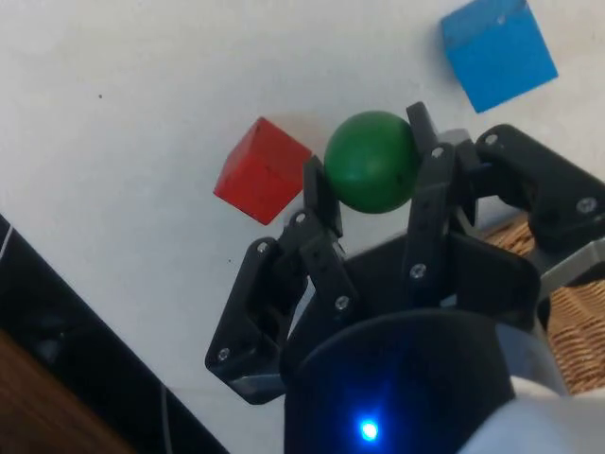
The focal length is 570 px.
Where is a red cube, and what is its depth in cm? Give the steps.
Pixel: (259, 182)
Endpoints: (239, 208), (290, 137)
Size in pixels = sqrt((290 - 239)^2 + (208 - 137)^2) = 87 px
Real size: about 6.6 cm
Depth = focal length * real size / size in pixels = 570 * 6.6 / 87 = 43.2 cm
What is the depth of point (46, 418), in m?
0.83
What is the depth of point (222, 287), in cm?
56.5
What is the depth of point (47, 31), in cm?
40.9
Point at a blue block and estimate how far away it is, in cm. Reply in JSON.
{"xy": [496, 51], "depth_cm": 32.4}
